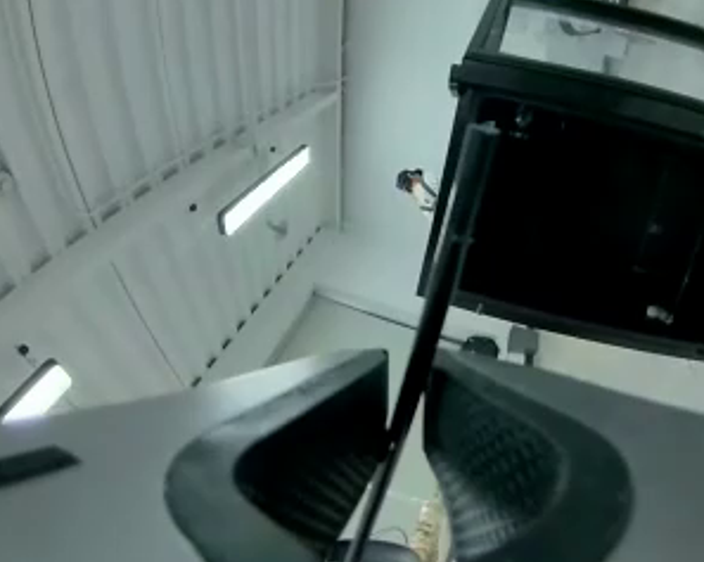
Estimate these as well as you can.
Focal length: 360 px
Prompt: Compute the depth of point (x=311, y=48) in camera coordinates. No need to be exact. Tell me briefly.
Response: It's 2.9 meters away.

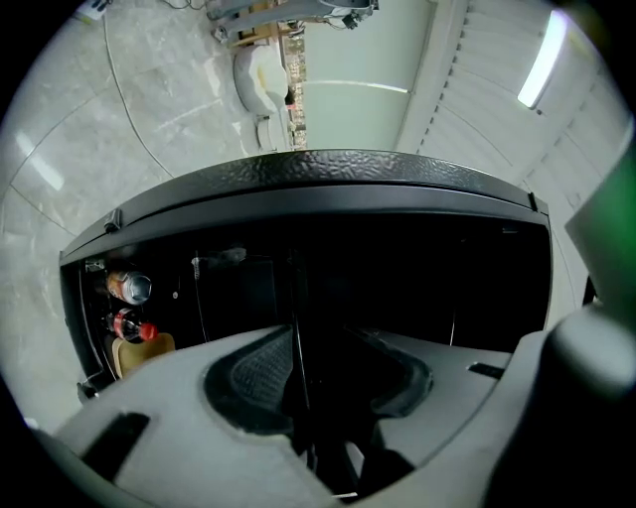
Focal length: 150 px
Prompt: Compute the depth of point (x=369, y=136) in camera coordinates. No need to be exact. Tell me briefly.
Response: It's 2.4 meters away.

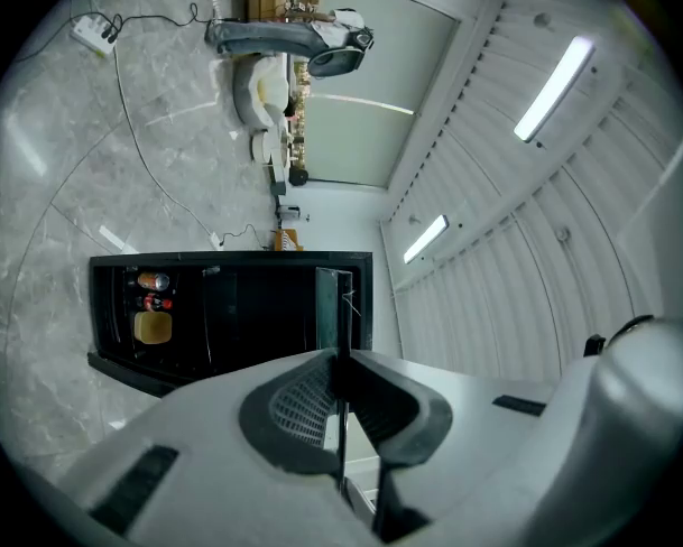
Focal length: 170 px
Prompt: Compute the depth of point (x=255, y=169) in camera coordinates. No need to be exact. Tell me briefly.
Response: It's 2.0 meters away.

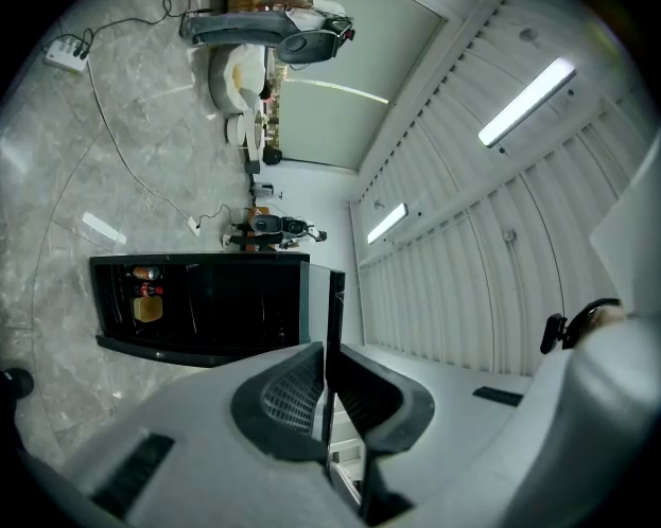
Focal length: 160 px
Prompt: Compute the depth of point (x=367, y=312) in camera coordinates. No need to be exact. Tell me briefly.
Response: It's 3.6 meters away.

